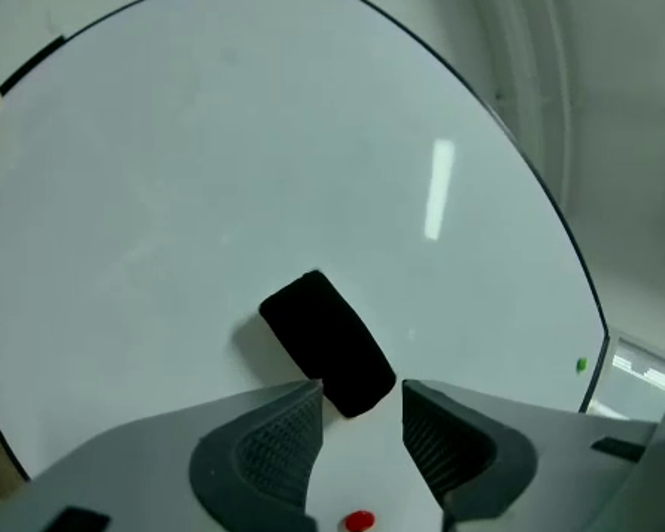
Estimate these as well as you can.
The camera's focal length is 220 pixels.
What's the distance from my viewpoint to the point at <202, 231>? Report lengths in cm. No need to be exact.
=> The distance from the camera to the point at <202, 231> is 18 cm.
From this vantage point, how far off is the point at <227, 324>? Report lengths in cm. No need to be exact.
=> The distance between the lens and the point at <227, 324> is 17 cm.
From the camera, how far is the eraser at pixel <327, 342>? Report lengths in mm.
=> The eraser at pixel <327, 342> appears at a camera distance of 152 mm.
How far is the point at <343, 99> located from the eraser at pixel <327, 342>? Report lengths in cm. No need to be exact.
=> In the real scene, the point at <343, 99> and the eraser at pixel <327, 342> are separated by 26 cm, point to point.
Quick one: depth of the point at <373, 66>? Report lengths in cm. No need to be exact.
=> Seen from the camera, the point at <373, 66> lies at a depth of 26 cm.
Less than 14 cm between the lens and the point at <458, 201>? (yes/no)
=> no
